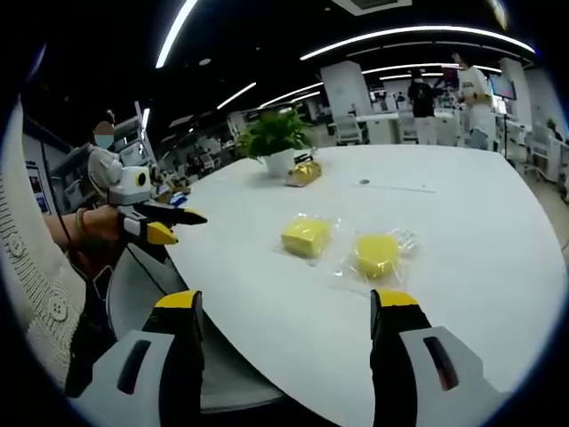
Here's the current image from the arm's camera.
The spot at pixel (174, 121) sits 448.3 cm from the camera.
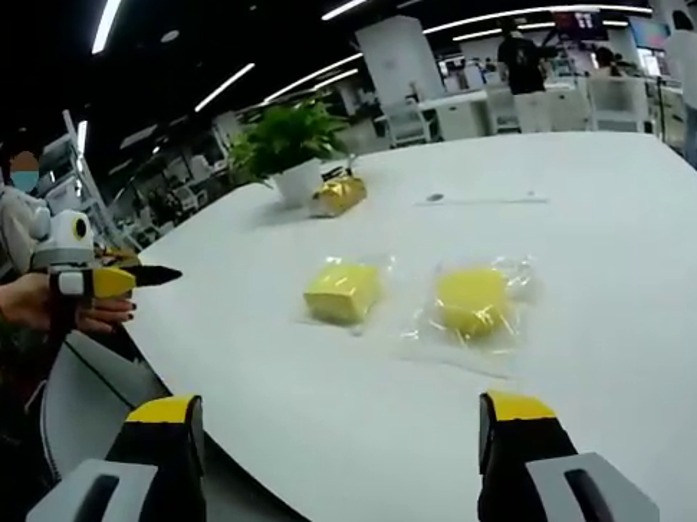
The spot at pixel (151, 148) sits 459.0 cm from the camera.
